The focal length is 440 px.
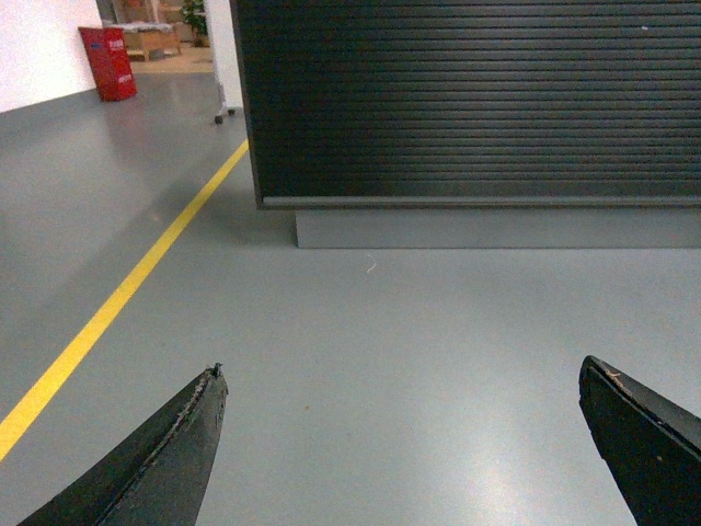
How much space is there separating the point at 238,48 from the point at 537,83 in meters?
0.69

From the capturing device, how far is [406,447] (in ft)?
2.52

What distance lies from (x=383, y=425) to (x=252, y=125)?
0.76m

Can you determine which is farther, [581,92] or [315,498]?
[581,92]

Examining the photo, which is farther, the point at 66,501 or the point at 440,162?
the point at 440,162

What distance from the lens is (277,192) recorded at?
3.766ft

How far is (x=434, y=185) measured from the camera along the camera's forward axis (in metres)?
1.14

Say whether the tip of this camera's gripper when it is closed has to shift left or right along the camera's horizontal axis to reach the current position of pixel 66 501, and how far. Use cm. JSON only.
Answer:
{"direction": "left", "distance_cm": 5.3}

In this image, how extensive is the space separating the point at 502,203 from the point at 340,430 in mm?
710

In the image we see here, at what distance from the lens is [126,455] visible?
7.3 cm

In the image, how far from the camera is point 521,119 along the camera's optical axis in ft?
3.47

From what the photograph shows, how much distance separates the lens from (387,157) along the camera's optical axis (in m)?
1.11

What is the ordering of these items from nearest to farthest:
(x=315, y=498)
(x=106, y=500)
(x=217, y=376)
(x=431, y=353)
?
1. (x=106, y=500)
2. (x=217, y=376)
3. (x=315, y=498)
4. (x=431, y=353)

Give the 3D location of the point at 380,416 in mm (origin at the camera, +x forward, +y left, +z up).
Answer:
(828, -35, -270)

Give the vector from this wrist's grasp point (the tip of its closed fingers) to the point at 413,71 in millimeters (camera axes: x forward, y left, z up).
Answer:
(904, -109, 484)

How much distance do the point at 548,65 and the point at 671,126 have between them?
372mm

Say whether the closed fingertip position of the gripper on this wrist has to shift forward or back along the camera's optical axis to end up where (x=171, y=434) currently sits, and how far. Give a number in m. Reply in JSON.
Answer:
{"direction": "back", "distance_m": 0.023}

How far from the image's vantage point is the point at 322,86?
1.03 meters

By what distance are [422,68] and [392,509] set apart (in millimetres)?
898

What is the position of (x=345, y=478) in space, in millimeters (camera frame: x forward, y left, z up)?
(720, 27, -336)

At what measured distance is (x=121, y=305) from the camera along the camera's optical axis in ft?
3.78

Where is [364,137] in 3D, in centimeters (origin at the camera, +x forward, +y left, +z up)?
(108.5, -0.6, 33.4)

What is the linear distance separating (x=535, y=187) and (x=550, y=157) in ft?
0.27

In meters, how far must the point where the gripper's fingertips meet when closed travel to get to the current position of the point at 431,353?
0.90

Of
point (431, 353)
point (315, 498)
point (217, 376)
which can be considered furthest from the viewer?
point (431, 353)

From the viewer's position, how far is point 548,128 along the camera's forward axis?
1.07 metres
